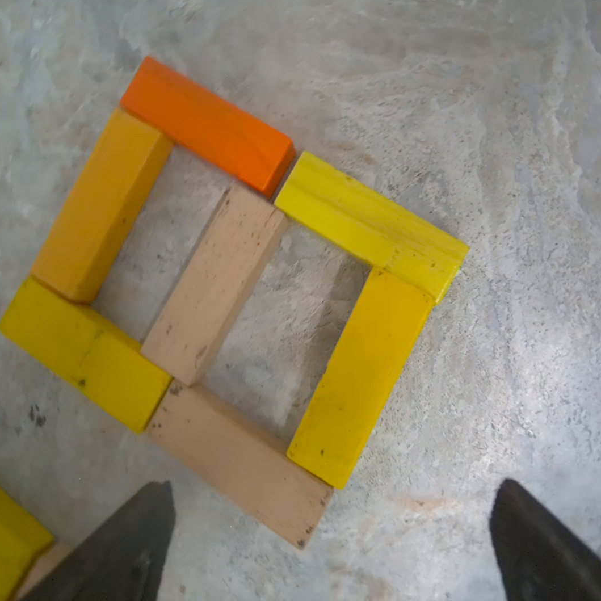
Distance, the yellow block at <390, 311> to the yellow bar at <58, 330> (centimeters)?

roughly 15.9 cm

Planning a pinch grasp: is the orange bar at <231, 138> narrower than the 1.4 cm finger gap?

no

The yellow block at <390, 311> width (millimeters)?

About 29 mm across.

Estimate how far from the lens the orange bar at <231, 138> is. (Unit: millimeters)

Roughly 184 mm from the viewpoint.

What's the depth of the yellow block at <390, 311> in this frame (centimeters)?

That's 16.8 cm.

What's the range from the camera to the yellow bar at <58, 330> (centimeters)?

Roughly 18.4 cm from the viewpoint.

